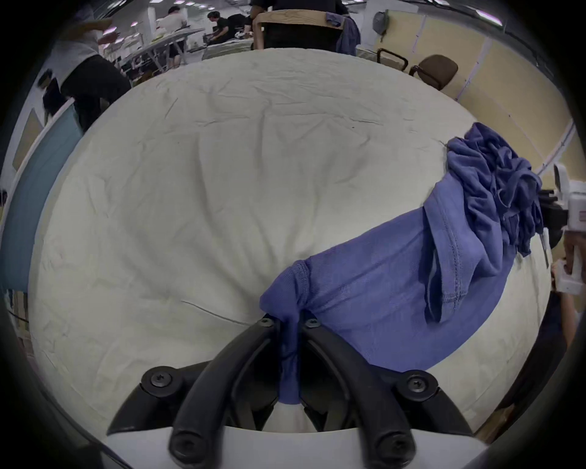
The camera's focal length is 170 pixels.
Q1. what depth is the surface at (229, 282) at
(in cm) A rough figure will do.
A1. 10 cm

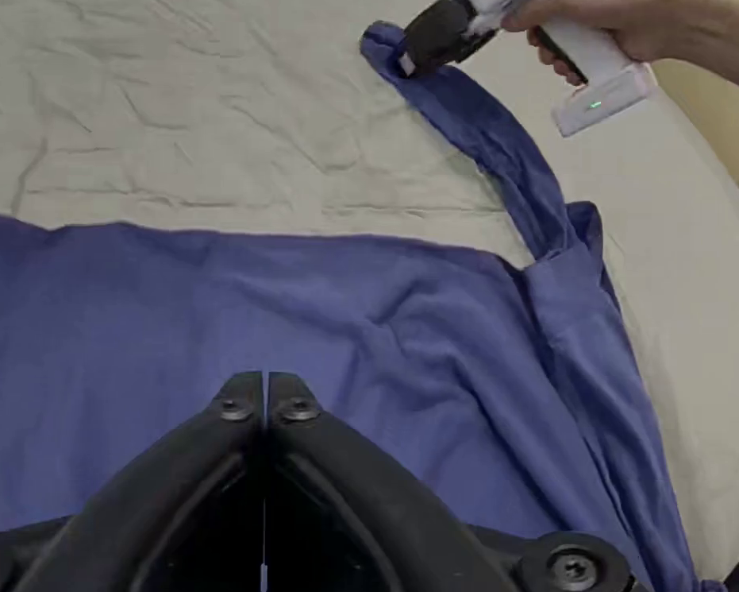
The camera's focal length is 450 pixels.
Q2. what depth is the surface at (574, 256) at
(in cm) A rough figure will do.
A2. 36 cm

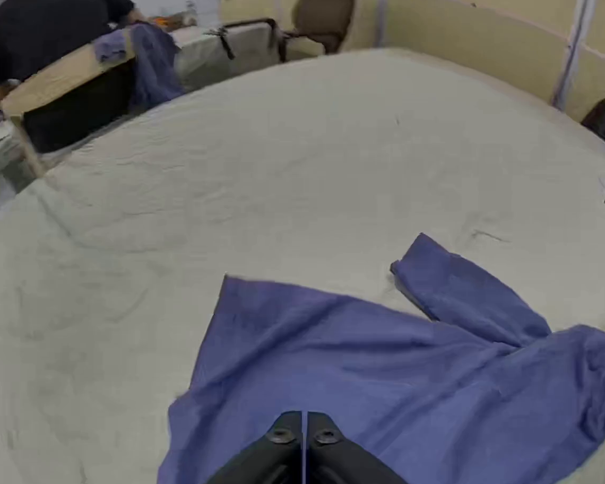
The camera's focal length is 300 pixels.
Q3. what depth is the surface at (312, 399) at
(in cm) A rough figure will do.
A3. 22 cm

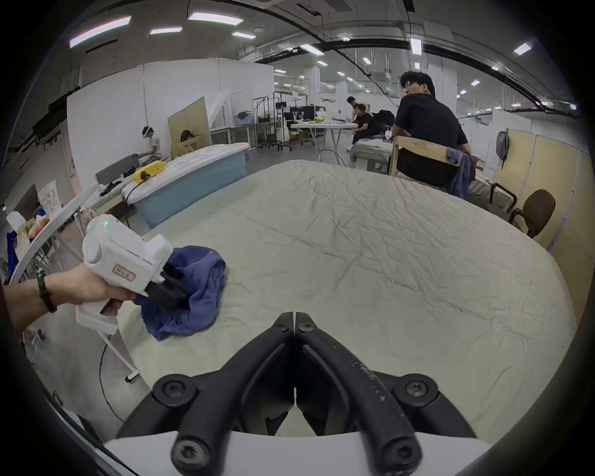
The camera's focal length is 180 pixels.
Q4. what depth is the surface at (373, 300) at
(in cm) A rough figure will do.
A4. 29 cm

